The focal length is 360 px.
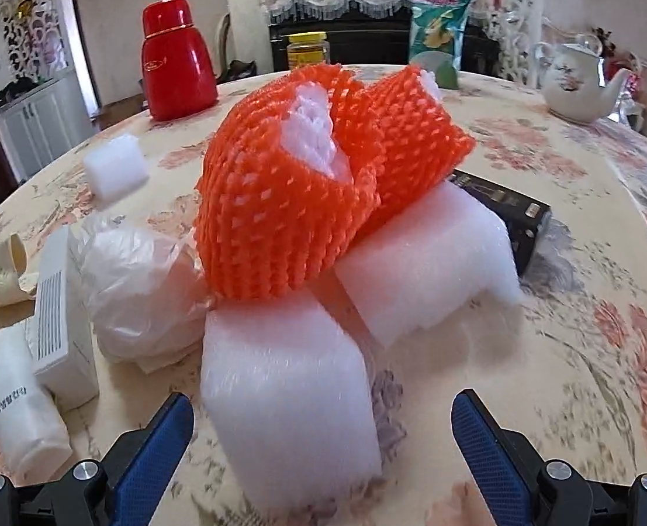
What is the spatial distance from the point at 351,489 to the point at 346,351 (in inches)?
2.40

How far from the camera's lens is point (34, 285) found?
247 mm

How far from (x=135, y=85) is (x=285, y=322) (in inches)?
174.54

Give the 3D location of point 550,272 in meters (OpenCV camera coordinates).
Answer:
(0.155, 0.003, 0.212)

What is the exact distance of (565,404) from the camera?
0.138 m

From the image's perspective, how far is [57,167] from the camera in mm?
519

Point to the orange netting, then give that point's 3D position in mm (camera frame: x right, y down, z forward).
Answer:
(298, 179), at (-8, -27, 116)

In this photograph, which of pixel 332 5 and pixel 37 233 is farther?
pixel 332 5

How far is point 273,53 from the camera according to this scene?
1.971 metres

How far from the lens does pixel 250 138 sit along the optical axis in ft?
0.388

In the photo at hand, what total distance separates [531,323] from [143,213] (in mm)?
331

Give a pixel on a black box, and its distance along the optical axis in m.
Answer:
[508,208], 0.203 m

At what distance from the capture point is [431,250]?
6.54 inches

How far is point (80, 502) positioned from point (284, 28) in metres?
2.476

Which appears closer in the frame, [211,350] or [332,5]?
[211,350]

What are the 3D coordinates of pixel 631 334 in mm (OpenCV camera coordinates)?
(195, 38, 162)

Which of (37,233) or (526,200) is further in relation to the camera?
(37,233)

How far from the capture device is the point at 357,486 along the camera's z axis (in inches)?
4.84

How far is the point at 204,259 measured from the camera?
151mm
